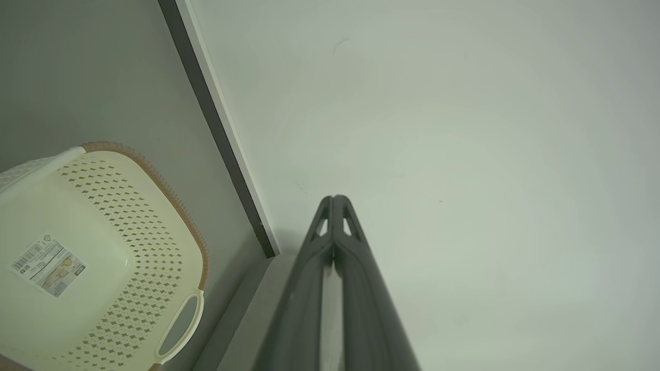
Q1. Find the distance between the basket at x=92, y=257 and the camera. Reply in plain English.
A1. Around 15.6 inches.

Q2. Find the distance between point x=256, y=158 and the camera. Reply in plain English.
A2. Around 26.9 inches.

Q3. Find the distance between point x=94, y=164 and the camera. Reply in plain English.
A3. Around 13.1 inches.

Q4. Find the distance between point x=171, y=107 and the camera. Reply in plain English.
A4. Around 21.1 inches.

